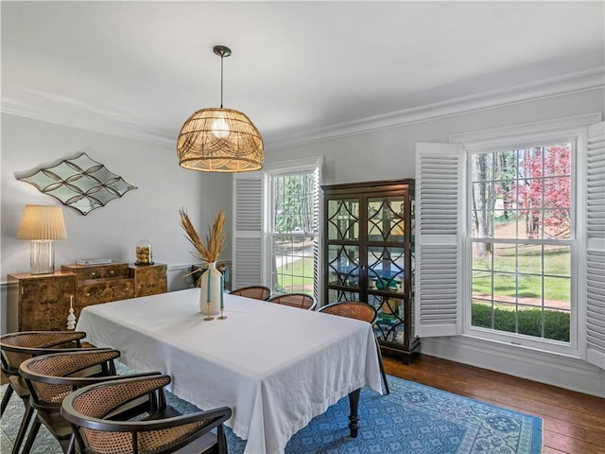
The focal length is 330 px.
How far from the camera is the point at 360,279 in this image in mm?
3707

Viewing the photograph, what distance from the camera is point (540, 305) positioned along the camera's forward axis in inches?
124

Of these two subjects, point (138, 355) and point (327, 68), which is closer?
point (138, 355)

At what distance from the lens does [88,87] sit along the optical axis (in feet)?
10.2

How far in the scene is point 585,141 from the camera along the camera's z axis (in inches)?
111

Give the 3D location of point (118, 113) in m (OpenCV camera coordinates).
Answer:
(-2.09, -1.28, 3.79)

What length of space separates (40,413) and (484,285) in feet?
12.0

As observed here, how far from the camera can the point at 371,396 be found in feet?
8.97

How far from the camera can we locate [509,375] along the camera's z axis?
3.19 meters

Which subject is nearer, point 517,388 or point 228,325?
point 228,325

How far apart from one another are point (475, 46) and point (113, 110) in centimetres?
356

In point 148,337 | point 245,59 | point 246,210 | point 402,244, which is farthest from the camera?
point 246,210

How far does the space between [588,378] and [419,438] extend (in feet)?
5.79

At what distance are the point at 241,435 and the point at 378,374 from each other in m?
1.05

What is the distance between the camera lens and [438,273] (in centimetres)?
345

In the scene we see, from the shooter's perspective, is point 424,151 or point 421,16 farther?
point 424,151

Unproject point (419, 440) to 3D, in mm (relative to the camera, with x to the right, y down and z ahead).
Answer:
(768, 1402, 2193)

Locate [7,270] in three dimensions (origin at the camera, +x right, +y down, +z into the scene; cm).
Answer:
(-299, 44, 338)

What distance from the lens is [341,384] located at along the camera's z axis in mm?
1958

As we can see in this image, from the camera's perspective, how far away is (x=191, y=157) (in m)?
2.27

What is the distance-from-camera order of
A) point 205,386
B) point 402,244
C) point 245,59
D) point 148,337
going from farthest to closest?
point 402,244
point 245,59
point 148,337
point 205,386

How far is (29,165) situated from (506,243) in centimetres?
497

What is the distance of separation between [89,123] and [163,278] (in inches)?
79.2
